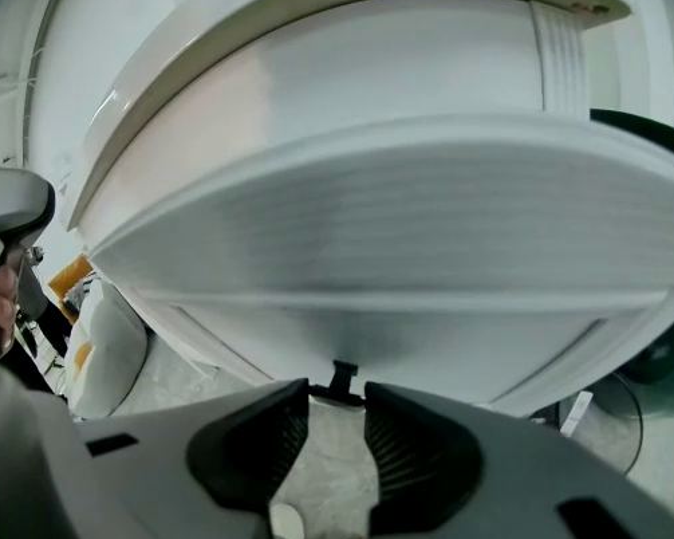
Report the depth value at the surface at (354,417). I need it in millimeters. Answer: About 525 mm
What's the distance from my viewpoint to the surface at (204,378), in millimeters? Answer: About 708 mm
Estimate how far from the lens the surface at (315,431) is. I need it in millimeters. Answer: About 511 mm
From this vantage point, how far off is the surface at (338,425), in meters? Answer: About 0.512 m
